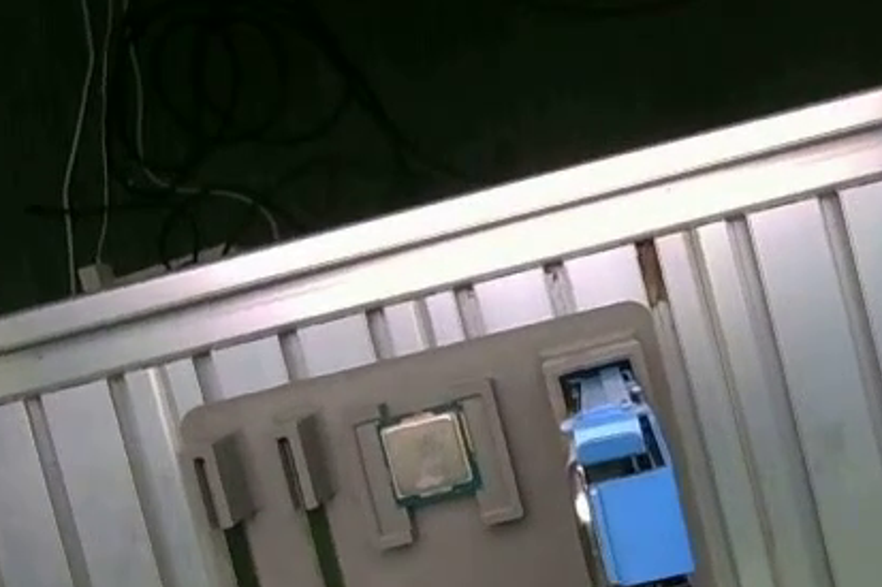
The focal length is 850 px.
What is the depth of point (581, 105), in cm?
118.4
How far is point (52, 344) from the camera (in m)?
0.372
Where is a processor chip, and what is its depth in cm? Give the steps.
Location: (426, 445)
Edges: (417, 415), (439, 495)
Span in pixels = sqrt((439 - 417)^2 + (495 - 415)^2) = 83 px
Physical span: about 3.5 cm
Depth = focal length * physical span / span in pixels = 850 * 3.5 / 83 = 35.8 cm
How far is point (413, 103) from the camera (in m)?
1.193
